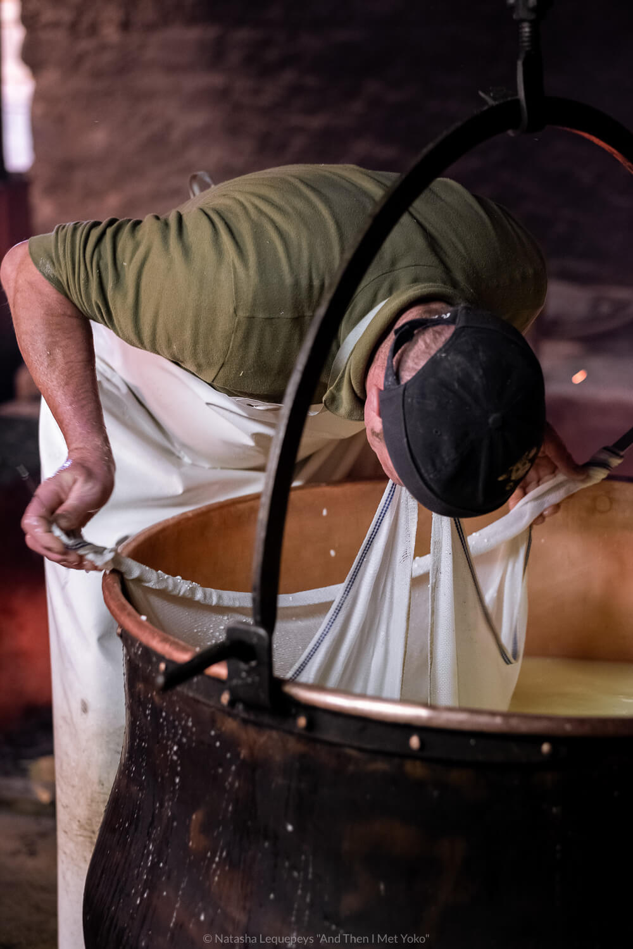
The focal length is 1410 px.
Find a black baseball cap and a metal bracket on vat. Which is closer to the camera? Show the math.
Black baseball cap: pixel (465, 414), depth ≈ 163.0 cm
Metal bracket on vat: pixel (239, 664), depth ≈ 145.5 cm
Comparison: 145.5 < 163.0
Closer to the camera: metal bracket on vat
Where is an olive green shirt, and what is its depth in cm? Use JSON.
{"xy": [284, 267], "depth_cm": 188.3}
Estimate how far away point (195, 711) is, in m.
1.546
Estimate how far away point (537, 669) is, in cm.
245.0
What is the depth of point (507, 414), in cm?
163.9
